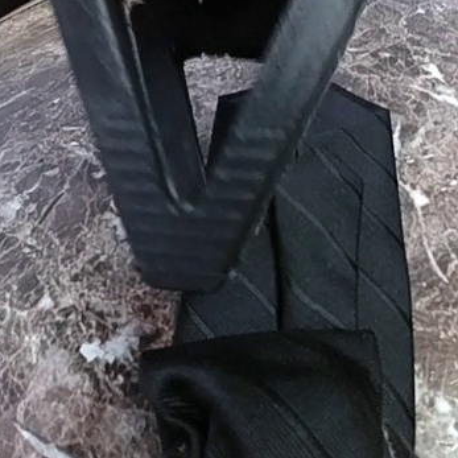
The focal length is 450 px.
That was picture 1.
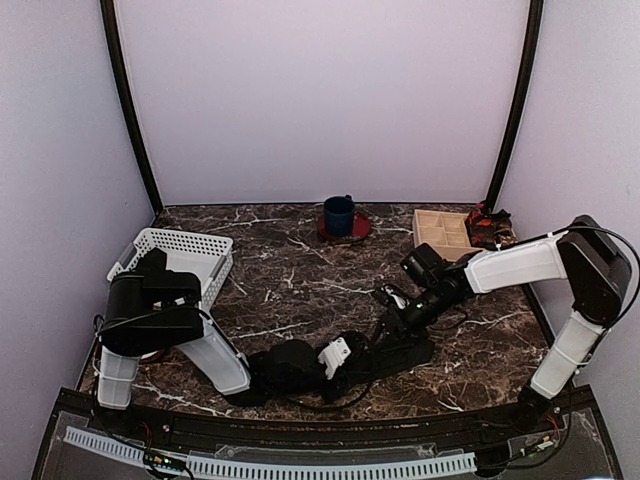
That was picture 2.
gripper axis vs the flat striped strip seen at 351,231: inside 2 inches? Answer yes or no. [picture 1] yes
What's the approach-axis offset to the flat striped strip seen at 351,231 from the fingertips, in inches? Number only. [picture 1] 2.6
